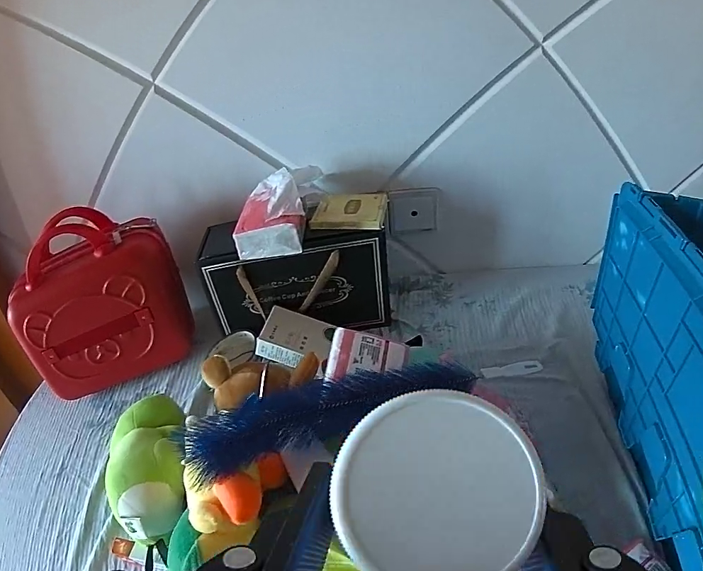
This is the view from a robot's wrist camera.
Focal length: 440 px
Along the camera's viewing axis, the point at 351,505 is 7.4 cm out.
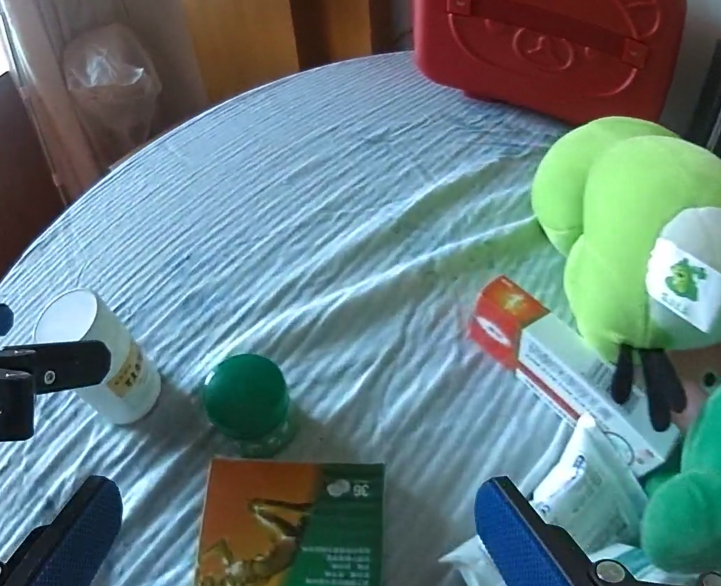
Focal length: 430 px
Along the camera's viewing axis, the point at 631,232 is 16.5 cm out.
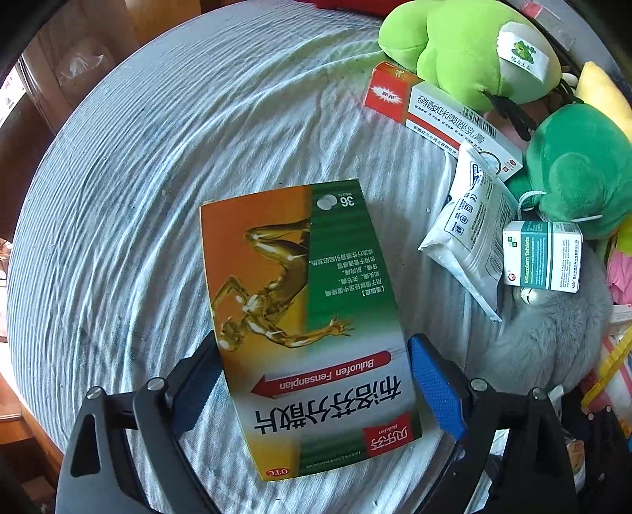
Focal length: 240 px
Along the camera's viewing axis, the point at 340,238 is 11.4 cm out.
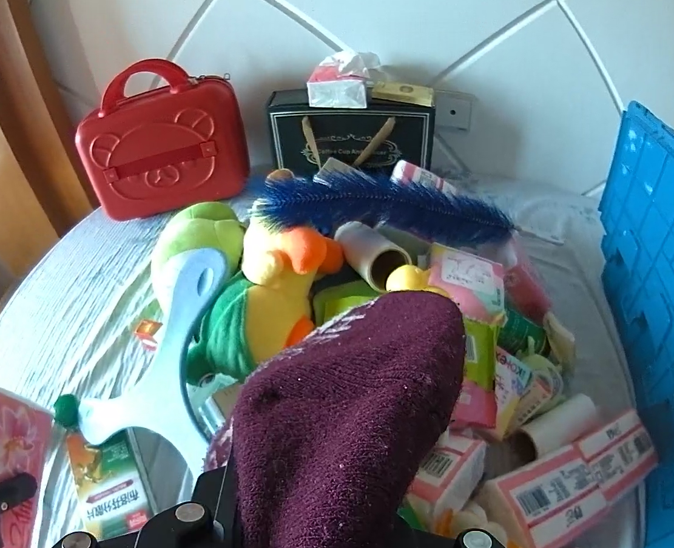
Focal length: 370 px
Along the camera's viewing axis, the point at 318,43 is 62.6 cm out.
